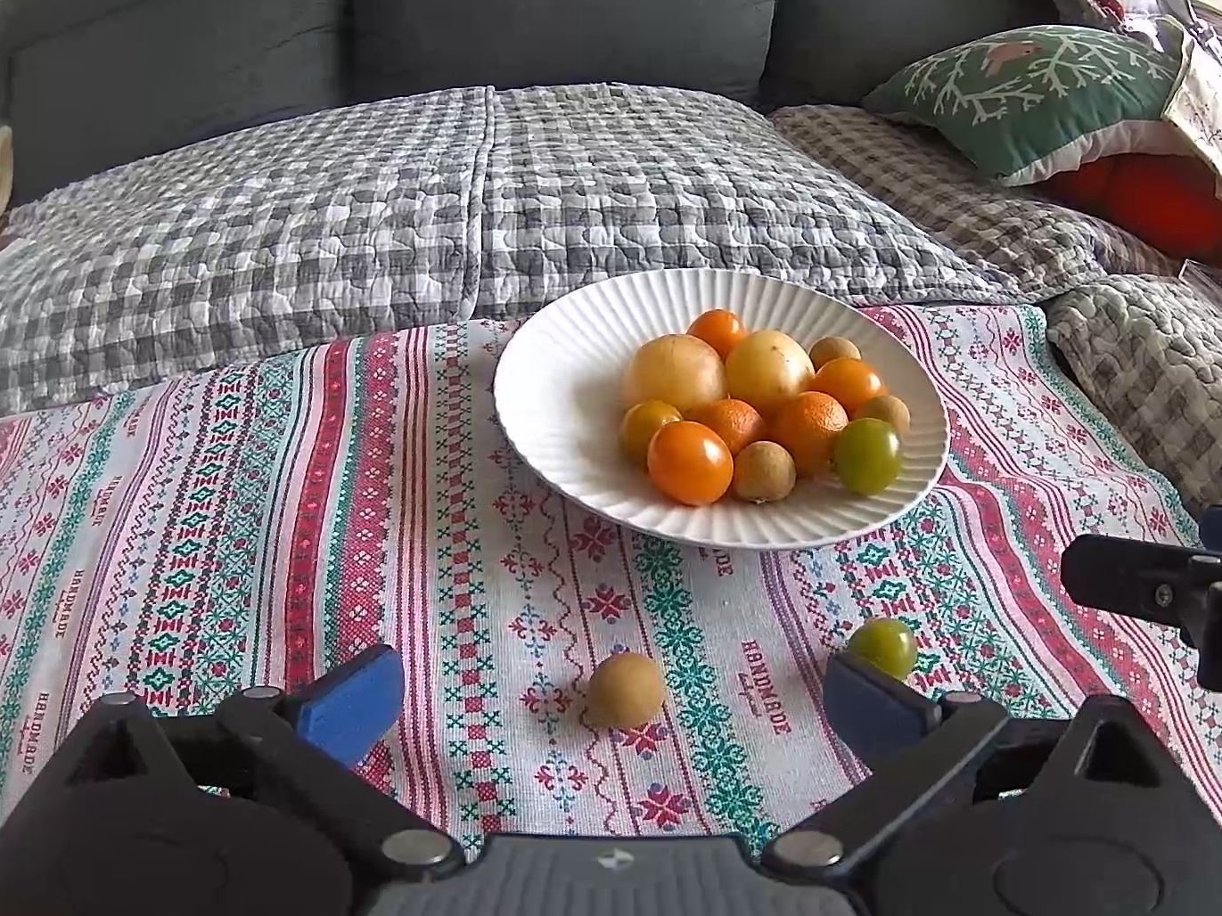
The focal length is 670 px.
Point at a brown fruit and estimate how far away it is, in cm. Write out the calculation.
Location: (627, 691)
Edges: (586, 688), (665, 696)
Size in the image = √((665 − 586)² + (696 − 688)²) = 79 px
Physical size ≈ 2.7 cm
Distance from the camera = focal length × physical size / size in the image = 670 × 2.7 / 79 = 22.9 cm
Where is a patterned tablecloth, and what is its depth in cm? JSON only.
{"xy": [187, 515], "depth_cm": 28.3}
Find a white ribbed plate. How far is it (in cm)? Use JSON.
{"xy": [543, 419], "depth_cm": 29.4}
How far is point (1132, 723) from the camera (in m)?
0.071
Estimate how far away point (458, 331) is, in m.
0.375
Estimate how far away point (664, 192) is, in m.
0.423
